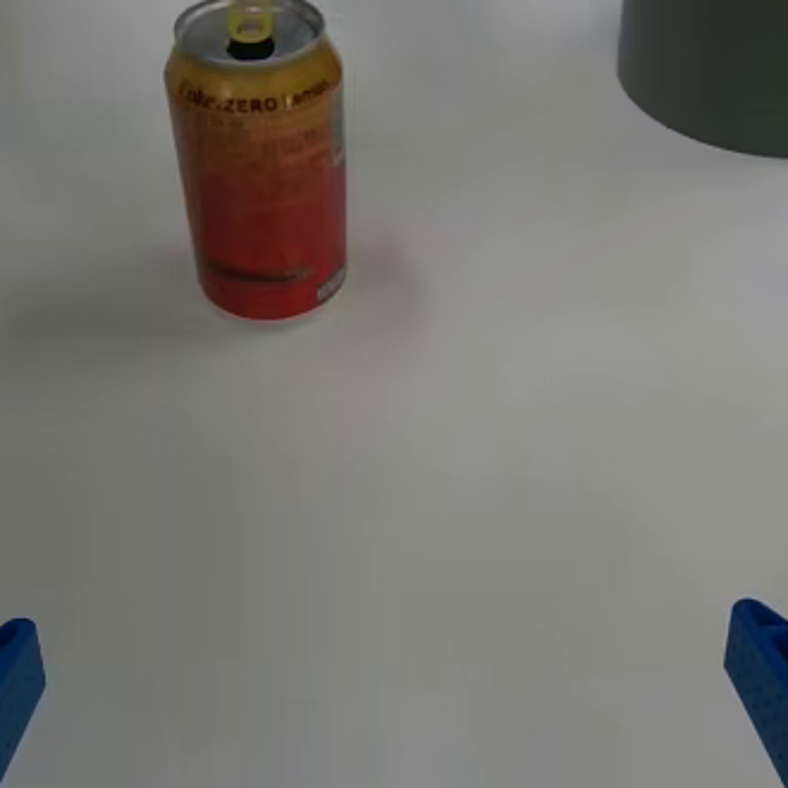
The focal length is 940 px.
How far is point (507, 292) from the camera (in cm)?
42.6
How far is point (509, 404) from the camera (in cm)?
37.9
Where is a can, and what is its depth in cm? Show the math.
Pixel: (256, 106)
Opposite edges: (177, 157), (344, 152)
Apparent span = sqrt((344 - 177)**2 + (157 - 152)**2) = 167 px
True span ~ 6.3 cm
Distance = focal length * true span / apparent span = 940 * 6.3 / 167 = 35.5 cm
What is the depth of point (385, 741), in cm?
28.1
